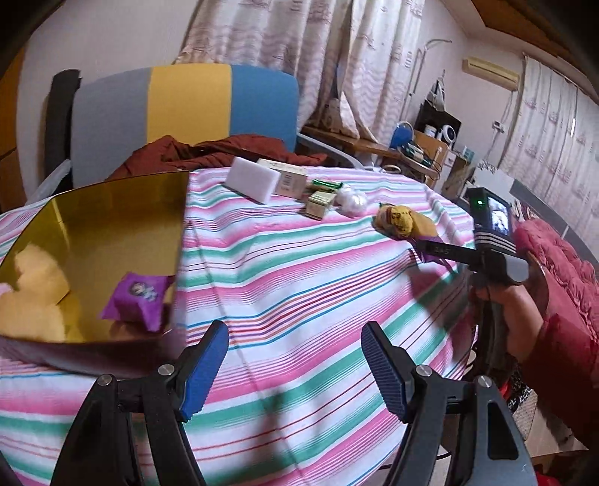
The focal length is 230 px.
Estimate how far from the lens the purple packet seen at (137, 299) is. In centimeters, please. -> 14.0 centimeters
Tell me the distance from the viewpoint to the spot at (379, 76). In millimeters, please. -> 1157 millimeters
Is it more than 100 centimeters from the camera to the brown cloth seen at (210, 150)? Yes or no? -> no
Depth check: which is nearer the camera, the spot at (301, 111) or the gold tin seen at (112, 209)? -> the gold tin seen at (112, 209)
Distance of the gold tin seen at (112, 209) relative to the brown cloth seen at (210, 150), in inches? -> 15.0 inches
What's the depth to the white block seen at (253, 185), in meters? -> 0.359 meters
